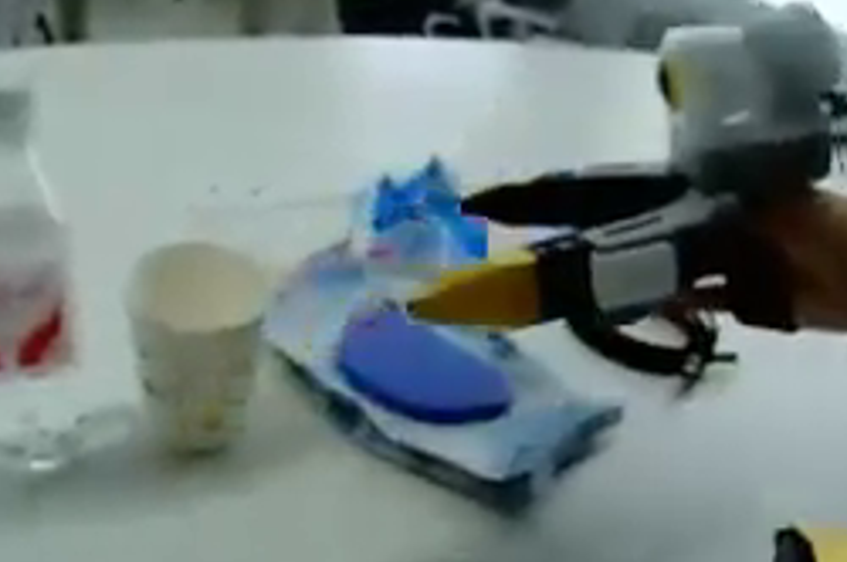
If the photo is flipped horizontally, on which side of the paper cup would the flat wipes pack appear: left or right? Left.
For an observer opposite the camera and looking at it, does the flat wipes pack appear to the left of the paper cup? Yes.
